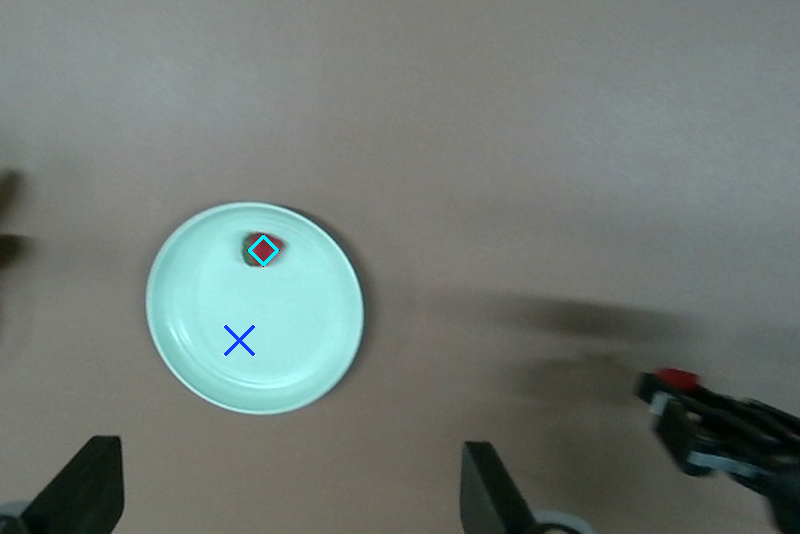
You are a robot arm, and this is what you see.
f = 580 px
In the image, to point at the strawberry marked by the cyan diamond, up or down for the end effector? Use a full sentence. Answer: For the jaws to point directly at the strawberry marked by the cyan diamond, the camera frame direction is up.
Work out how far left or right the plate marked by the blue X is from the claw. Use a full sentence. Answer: In the left-right direction, the plate marked by the blue X is displaced from the claw by 7.7 centimetres left.
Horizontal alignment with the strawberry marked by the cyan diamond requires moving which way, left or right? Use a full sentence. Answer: For alignment with the strawberry marked by the cyan diamond, the direction of travel is left.
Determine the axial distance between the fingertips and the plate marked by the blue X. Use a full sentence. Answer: Along the gripper's pointing direction, the plate marked by the blue X lies ahead of the fingertips by 38.5 centimetres.
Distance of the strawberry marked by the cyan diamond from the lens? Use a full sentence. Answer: From the viewpoint of this photo, the strawberry marked by the cyan diamond is 51.0 centimetres away.
